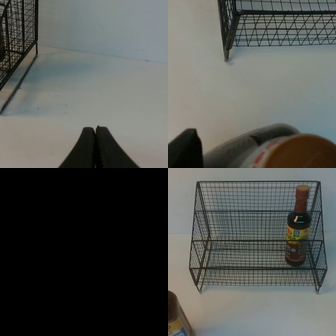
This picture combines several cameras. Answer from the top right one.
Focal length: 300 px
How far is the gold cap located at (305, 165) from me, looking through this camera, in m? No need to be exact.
0.09 m.

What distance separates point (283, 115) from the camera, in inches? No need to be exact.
15 in.

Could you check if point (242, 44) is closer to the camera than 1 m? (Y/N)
Y.

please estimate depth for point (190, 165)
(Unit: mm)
104 mm.

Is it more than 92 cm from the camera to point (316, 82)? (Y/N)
N.

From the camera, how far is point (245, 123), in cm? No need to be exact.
37 cm.

